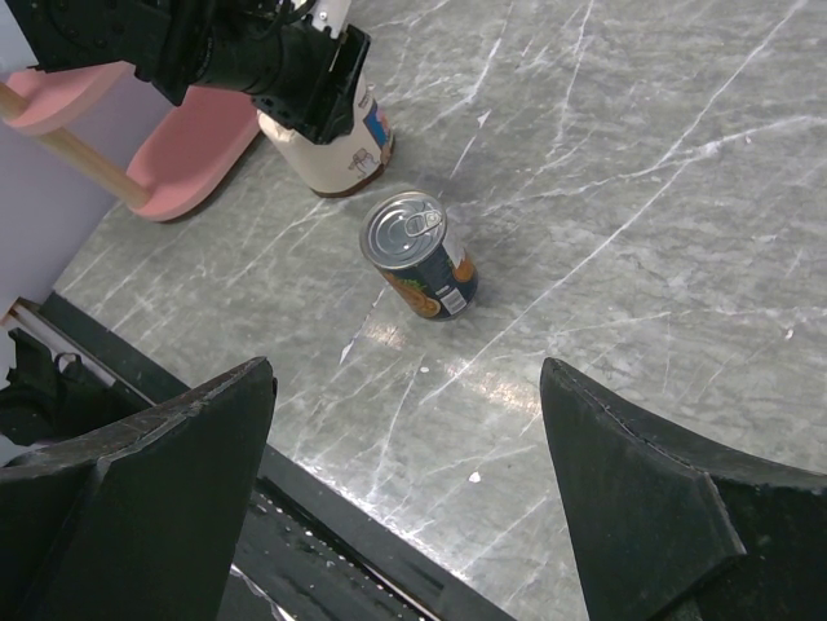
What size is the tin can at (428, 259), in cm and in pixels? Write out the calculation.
Real size ≈ 12.2 cm
Edges: (380, 204), (468, 304)
Size in the image = √((468 - 380)² + (304 - 204)²) = 133 px
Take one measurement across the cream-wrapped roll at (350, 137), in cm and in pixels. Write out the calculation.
Real size ≈ 11.8 cm
Edges: (287, 159), (388, 125)
Size in the image = √((388 - 287)² + (159 - 125)²) = 107 px
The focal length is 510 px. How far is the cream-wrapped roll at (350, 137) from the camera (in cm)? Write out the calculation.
Distance from the camera = focal length × real size / size in the image = 510 × 11.8 / 107 = 56.2 cm
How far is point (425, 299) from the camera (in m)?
0.44
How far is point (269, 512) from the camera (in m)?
0.47
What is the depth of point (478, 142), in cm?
55.9
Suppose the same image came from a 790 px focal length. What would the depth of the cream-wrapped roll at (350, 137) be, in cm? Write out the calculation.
Distance from the camera = focal length × real size / size in the image = 790 × 11.8 / 107 = 87.1 cm
